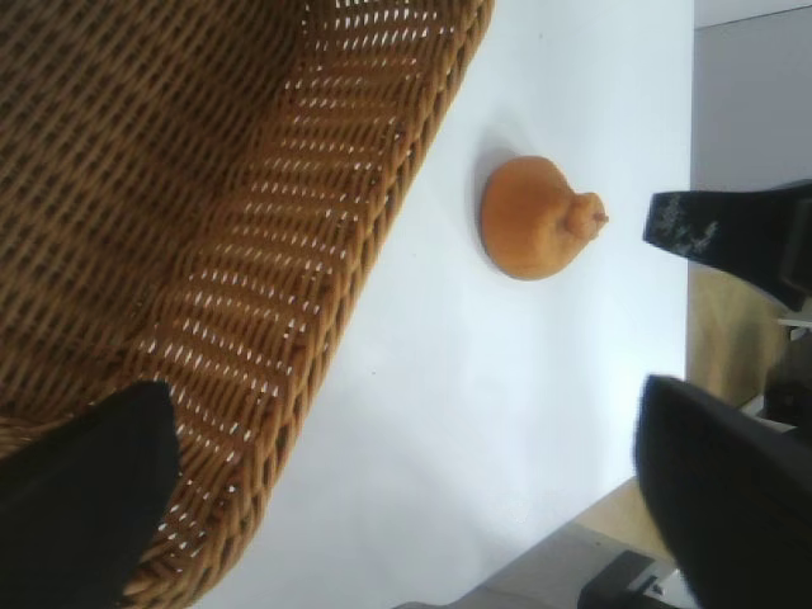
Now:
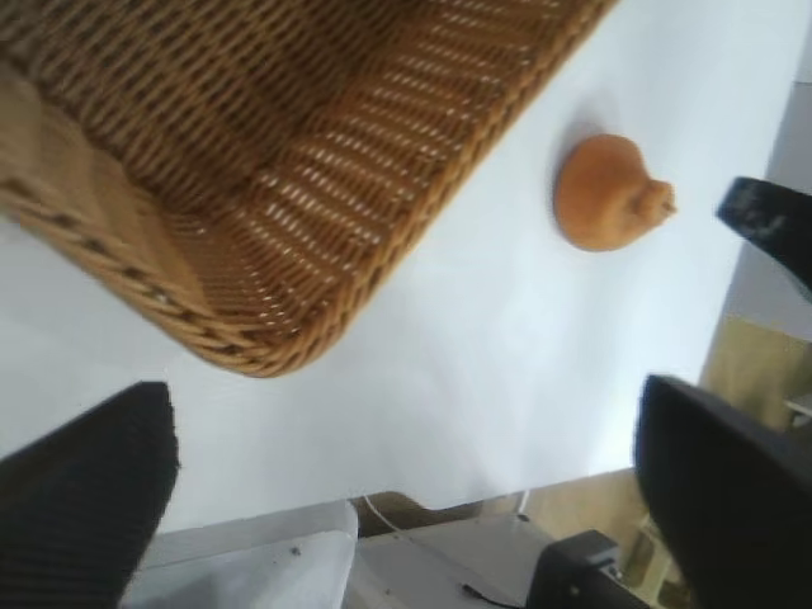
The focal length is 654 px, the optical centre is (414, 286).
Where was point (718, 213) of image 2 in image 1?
[646, 237]
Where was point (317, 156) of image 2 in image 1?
[195, 301]
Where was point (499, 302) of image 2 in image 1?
[457, 362]
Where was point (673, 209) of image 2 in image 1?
[604, 219]
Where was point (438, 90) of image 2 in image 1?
[311, 191]
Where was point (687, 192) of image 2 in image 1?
[617, 182]
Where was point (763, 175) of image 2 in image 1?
[688, 140]
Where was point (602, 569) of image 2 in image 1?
[645, 592]
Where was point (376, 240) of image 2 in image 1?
[274, 392]
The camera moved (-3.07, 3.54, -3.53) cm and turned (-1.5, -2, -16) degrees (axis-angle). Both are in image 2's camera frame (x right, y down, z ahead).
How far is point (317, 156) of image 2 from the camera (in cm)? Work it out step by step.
Match in image 1: (195, 301)
Lens distortion: small
Corrected for the turn = (195, 301) rotated by (1.5, 2, 16) degrees = (226, 227)
Disparity in x = 226 − 317 = -91 px
Pixels from centre = 226 − 414 = -188 px
Depth = (focal length × move right − pixels from centre × move ahead) ÷ disparity = (654 × (-3.07) − (-188) × (-3.53)) ÷ (-91) = (-2007.78 − 663.64) ÷ (-91) = -2671.42 ÷ (-91) = 29.4 cm
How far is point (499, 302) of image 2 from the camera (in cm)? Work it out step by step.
Match in image 1: (457, 362)
Lens distortion: small
Corrected for the turn = (457, 362) rotated by (1.5, 2, 16) degrees = (459, 357)
Disparity in y = 357 − 302 = 55 px
Pixels from centre = 357 − 286 = 71 px
Depth = (focal length × move down − pixels from centre × move ahead) ÷ disparity = (654 × 3.54 − 71 × (-3.53)) ÷ 55 = (2315.16 − (-250.63)) ÷ 55 = 2565.79 ÷ 55 = 46.7 cm
